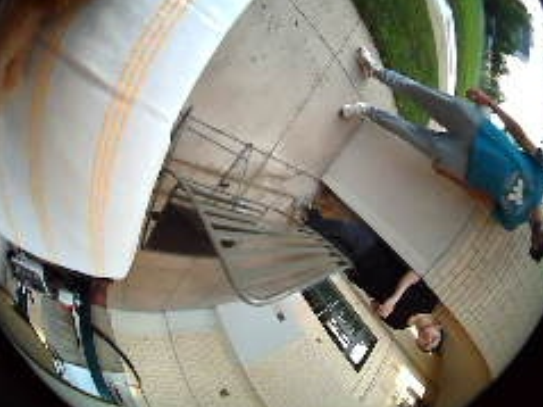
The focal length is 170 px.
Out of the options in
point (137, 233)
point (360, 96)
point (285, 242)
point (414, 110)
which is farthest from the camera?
point (414, 110)

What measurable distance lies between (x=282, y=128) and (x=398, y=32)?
59.25 inches

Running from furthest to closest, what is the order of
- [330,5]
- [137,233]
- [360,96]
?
[360,96], [330,5], [137,233]

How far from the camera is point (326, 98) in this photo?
39.54 inches

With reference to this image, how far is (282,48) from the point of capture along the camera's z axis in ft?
2.13

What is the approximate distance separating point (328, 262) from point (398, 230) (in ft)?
3.41

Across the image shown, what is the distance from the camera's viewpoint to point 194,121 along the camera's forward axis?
0.74m

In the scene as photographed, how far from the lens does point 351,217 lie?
1.59 metres

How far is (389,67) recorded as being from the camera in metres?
1.03

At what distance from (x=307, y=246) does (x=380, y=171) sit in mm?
1125

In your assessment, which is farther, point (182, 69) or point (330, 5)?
point (330, 5)

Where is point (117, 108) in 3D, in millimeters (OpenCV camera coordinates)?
(-94, -50, 67)

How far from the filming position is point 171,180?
91.0cm

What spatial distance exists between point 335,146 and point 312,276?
1348 millimetres

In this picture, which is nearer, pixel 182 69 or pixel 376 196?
pixel 182 69

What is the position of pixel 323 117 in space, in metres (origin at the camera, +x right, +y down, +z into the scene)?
(0.392, -0.606, 1.105)

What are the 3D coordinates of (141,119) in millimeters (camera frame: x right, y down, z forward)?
(-82, -47, 80)

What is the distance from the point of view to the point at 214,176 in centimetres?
102.3

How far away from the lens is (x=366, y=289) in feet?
3.84

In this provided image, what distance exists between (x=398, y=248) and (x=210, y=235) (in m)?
1.30

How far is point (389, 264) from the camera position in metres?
1.08

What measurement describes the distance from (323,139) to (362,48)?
30.32 inches

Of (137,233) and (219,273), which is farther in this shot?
(219,273)
